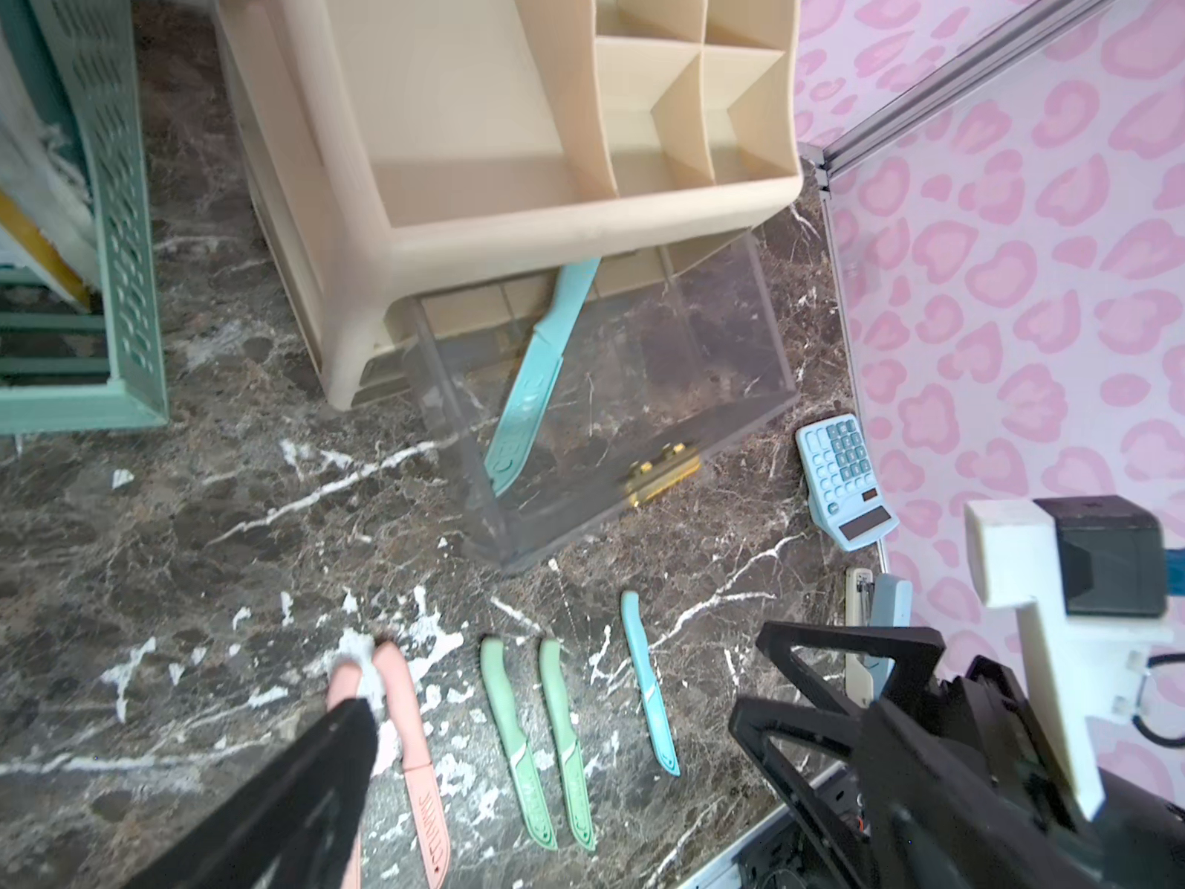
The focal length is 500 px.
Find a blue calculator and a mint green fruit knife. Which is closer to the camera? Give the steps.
Blue calculator: pixel (849, 509), depth ≈ 61.1 cm
Mint green fruit knife: pixel (557, 698), depth ≈ 41.2 cm
Depths: 41.2 < 61.1
Closer to the camera: mint green fruit knife
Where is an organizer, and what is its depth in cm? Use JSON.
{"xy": [473, 140], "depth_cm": 17.9}
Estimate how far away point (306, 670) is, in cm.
33.1
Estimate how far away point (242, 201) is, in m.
0.338
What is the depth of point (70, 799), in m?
0.270
